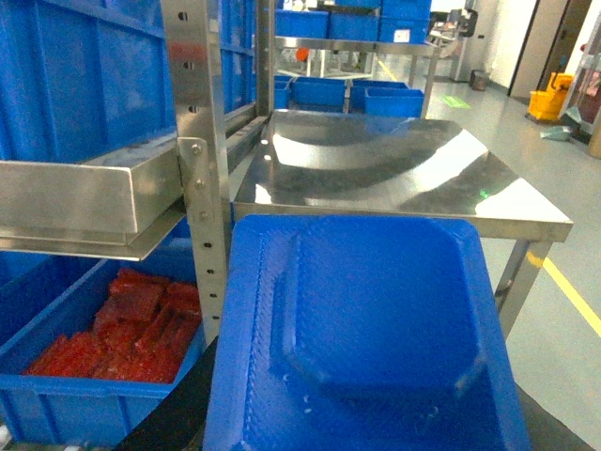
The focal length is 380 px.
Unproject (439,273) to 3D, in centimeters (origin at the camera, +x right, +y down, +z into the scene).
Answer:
(2.2, 0.7, 6.6)

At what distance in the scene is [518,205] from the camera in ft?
2.155

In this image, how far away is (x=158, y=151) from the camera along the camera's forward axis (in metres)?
0.439

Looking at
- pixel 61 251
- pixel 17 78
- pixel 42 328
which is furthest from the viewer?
pixel 42 328

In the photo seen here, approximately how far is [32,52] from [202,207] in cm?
24.3

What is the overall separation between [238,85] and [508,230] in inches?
29.36

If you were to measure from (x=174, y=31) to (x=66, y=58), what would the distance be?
115 mm

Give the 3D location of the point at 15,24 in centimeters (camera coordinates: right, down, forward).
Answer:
(-26.1, -18.8, 33.8)

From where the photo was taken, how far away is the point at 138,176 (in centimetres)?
38.4

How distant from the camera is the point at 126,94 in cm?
52.4

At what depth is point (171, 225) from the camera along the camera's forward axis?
19.12 inches

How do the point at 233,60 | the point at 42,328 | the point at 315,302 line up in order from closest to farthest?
the point at 315,302, the point at 42,328, the point at 233,60

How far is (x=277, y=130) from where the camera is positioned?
96.7 centimetres

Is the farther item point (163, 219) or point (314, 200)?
point (314, 200)

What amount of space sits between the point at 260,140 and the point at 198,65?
1.530ft

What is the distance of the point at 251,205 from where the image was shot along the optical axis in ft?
1.979

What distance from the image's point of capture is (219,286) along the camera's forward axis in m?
0.605

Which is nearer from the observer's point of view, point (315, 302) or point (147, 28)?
point (315, 302)

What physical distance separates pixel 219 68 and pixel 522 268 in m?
0.594

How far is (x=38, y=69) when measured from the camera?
14.43 inches

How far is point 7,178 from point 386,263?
434 mm

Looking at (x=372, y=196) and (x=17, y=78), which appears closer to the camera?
(x=17, y=78)

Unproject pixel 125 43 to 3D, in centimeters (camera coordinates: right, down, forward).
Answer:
(-24.7, -25.8, 50.8)
